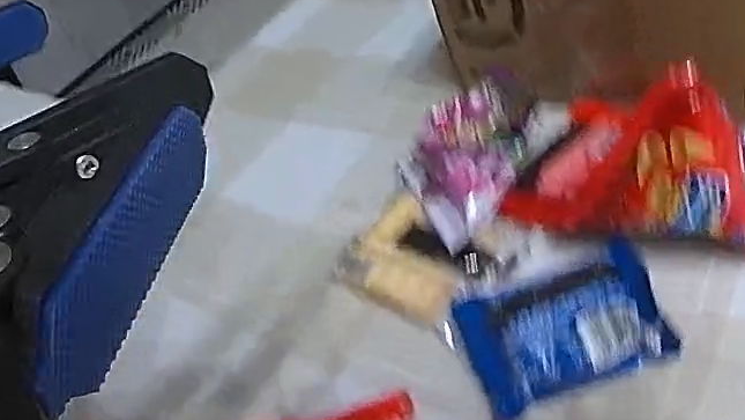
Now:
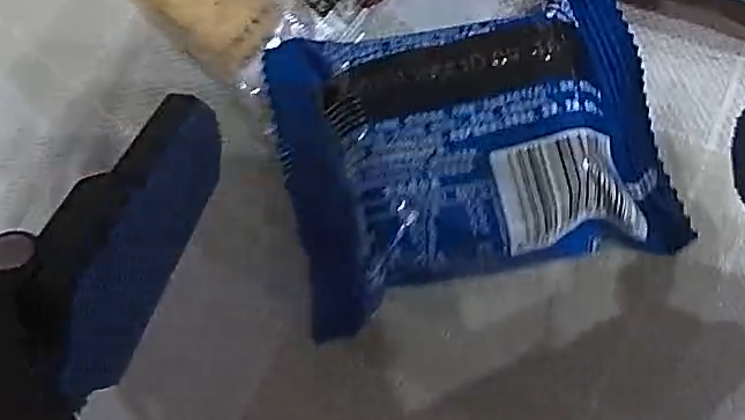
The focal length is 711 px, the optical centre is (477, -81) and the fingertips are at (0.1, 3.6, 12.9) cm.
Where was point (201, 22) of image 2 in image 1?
[411, 298]
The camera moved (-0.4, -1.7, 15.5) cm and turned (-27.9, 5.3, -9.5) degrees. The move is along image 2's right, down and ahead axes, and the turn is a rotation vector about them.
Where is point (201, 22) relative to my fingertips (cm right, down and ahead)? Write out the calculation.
Match in image 1: (411, 298)
Lens distortion: significant, but it mostly cancels in the depth
With the camera's turn undone = (411, 298) rotated by (27.9, -5.3, 9.5) degrees = (326, -94)
Parallax in x = 326 - 201 = 125 px
Pixels from centre = 326 - 477 = -151 px
Depth = (focal length * move right - pixels from centre * move ahead) / parallax = (711 * (-0.4) - (-151) * 15.5) / 125 = (-284.4 - (-2340.5)) / 125 = 2056.1 / 125 = 16.4 cm
Right of the camera ~ -6.8 cm
Down from the camera ~ 2.5 cm
From the fingertips = (right, down, depth) - fingertips = (-6.8, 2.5, 16.4) - (0.1, 3.6, 12.9) = (-6.9, -1.1, 3.5) cm
Between the fingers? no
